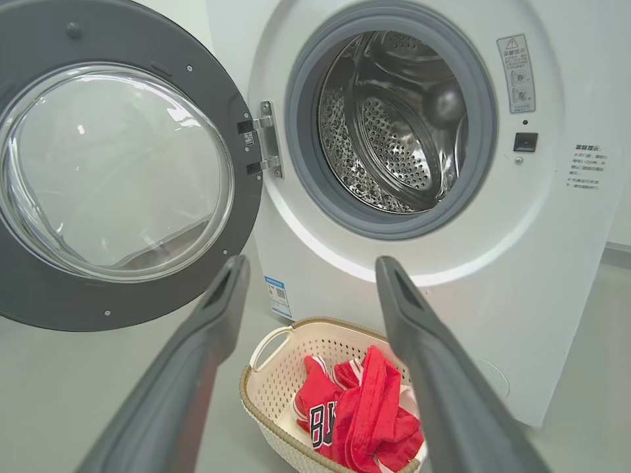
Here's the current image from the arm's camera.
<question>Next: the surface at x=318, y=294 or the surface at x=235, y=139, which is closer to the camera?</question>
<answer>That's the surface at x=235, y=139.</answer>
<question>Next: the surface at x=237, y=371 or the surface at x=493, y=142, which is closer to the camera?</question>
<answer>That's the surface at x=493, y=142.</answer>
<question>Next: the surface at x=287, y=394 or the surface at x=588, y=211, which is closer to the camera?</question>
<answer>That's the surface at x=588, y=211.</answer>
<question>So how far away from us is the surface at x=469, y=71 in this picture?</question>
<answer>Looks like 376 millimeters.</answer>
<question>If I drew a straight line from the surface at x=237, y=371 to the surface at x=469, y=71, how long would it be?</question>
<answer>Roughly 669 millimeters in a straight line.</answer>
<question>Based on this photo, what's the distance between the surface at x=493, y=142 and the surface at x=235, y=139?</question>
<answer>374 millimeters or so.</answer>
